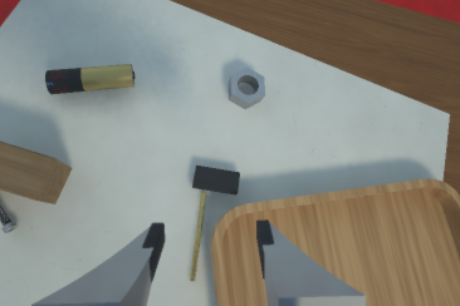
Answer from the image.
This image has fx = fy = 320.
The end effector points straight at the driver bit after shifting fifteen millimetres to the left and fifty-nine millimetres down.
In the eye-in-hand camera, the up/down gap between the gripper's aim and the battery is sixty-six millimetres up.
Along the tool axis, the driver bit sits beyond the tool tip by eighty-six millimetres.
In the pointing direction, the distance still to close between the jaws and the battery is one hundred twenty-seven millimetres.
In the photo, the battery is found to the left of the gripper.
